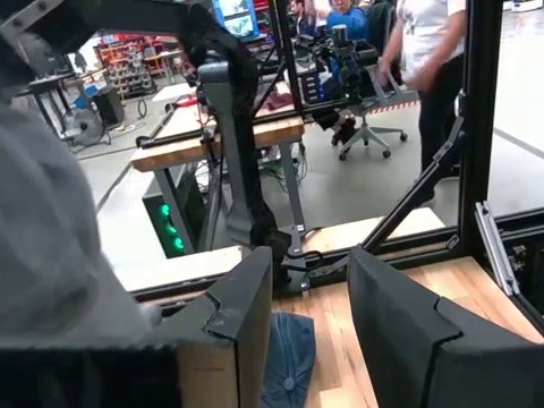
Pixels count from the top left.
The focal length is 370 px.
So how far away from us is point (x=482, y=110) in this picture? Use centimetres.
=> 53.5 cm
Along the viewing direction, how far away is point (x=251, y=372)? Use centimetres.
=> 7.4 cm
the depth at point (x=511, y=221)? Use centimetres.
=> 70.2 cm
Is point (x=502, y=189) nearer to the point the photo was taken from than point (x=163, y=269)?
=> No
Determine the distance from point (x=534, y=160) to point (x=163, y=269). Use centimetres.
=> 274.6 cm
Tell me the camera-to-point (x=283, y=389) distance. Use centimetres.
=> 49.0 cm
